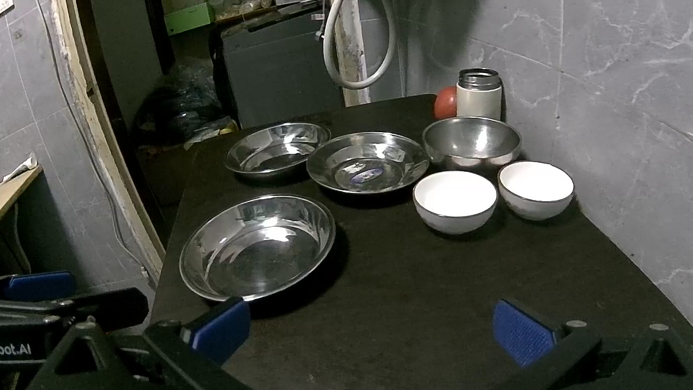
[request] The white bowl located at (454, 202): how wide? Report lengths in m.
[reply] I'd put it at 0.083 m.
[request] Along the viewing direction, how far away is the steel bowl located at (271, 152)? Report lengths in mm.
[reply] Maybe 585 mm.
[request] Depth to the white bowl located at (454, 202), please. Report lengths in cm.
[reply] It's about 39.7 cm away.
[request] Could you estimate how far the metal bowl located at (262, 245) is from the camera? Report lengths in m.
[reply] I'd say 0.393 m.
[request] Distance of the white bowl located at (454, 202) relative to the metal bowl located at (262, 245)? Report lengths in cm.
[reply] ~20.8 cm
